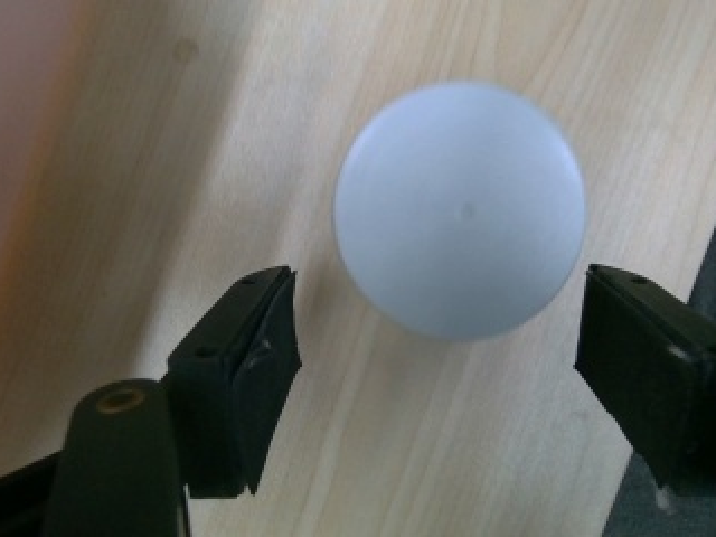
what is distance of pixel column 641, row 294 to the camera
A: 154 millimeters
B: 43 millimeters
C: 23 millimeters
D: 82 millimeters
=> D
How far is pixel column 175, row 182 from me, looking through this camera?
A: 222 millimeters
B: 125 millimeters
=> B
Give the depth of pixel column 307, row 515 relative to the camera.
A: 134 millimeters
B: 242 millimeters
=> A
Out of pixel column 133, row 321 and pixel column 459, row 180, which one is the farther away?
A: pixel column 133, row 321
B: pixel column 459, row 180
=> A
What is the distance between the camera and pixel column 607, row 202?
A: 131 millimeters
B: 370 millimeters
C: 221 millimeters
D: 78 millimeters
=> A
Quick one: depth of pixel column 146, row 159?
A: 57 millimeters
B: 125 millimeters
=> B
